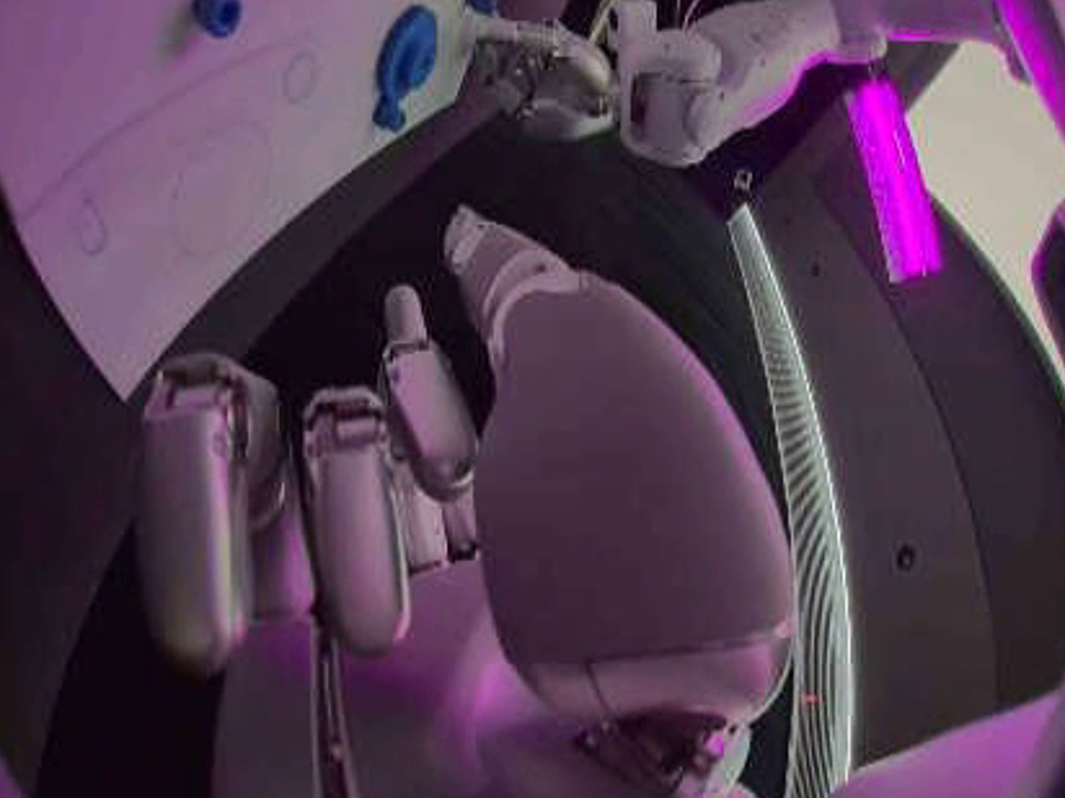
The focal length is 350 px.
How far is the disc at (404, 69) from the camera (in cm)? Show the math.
True size ≈ 7.6 cm
Edges: (388, 126), (422, 7)
Size in the image = √((422 - 388)² + (126 - 7)²) = 124 px
Distance = focal length · true size / size in the image = 350 · 7.6 / 124 = 21.5 cm
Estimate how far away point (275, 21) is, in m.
0.103
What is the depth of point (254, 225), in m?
0.172
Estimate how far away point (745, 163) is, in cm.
219.3
